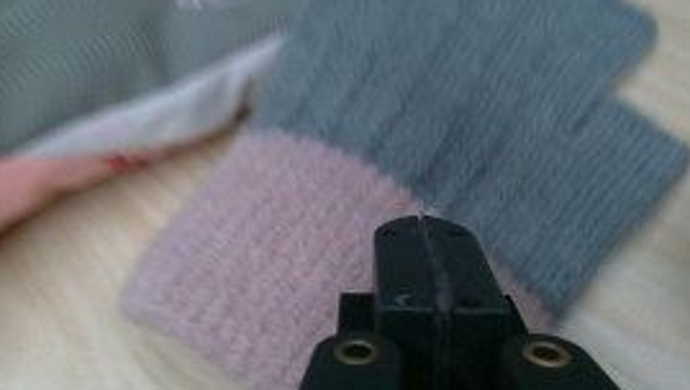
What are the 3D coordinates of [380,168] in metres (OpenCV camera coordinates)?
(0.008, -0.006, 0.125)

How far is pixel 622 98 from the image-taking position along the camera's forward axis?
0.509 feet

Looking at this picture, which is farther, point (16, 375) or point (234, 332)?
point (16, 375)

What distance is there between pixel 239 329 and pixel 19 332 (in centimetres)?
6.8

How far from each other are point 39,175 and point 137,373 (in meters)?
0.053

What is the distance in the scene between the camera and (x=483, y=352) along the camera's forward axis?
73 millimetres

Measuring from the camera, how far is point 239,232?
11.7 cm

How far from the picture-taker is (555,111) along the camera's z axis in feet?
0.482

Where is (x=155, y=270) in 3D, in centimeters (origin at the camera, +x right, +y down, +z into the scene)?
(-3.9, 1.6, 11.5)

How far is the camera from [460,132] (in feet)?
0.446

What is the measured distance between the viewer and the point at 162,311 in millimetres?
112

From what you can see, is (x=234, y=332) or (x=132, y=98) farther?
(x=132, y=98)

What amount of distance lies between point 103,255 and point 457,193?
9.3cm

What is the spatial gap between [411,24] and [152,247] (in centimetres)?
8.6

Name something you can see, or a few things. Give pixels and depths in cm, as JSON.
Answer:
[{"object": "grey palm glove", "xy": [62, 39], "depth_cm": 13.8}]

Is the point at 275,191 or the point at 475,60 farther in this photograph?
the point at 475,60

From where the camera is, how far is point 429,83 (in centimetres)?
14.0

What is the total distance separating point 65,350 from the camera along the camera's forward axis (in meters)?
0.136
